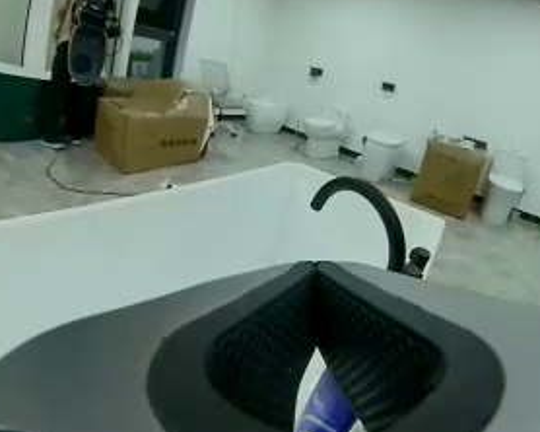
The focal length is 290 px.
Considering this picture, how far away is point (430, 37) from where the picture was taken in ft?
8.777

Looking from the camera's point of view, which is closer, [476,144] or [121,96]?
[121,96]

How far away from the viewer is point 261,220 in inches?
48.84

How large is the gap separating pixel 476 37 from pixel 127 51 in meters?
4.066

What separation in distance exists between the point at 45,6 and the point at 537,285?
15.543 ft

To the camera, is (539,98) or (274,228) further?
(539,98)

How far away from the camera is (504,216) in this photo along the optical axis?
241.7 centimetres

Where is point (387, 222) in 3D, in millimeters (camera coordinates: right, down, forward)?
(156, 14, 381)

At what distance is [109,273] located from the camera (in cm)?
79.8

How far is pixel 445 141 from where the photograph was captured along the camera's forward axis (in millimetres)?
2533

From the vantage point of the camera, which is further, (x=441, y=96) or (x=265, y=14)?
(x=265, y=14)

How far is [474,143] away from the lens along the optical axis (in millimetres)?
2683

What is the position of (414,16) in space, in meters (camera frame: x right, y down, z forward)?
(1.750, -2.339, 2.690)

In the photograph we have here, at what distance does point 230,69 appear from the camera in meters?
3.879

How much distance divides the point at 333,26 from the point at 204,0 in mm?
1804

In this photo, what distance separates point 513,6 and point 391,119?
2.027 m

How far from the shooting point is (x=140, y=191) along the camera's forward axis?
195.1 cm

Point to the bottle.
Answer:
(325, 411)
